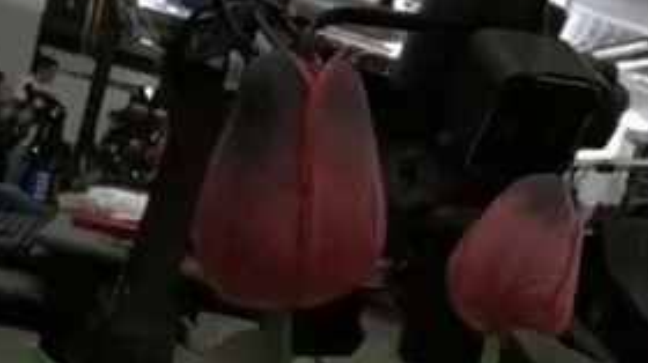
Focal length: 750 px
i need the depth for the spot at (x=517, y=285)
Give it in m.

0.194 meters

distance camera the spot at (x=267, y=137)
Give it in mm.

127 millimeters

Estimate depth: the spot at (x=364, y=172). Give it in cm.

13.2 centimeters

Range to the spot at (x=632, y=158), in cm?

546.9 centimeters

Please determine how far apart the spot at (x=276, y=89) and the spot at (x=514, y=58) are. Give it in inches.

6.7 inches

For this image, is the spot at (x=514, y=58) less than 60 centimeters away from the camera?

yes

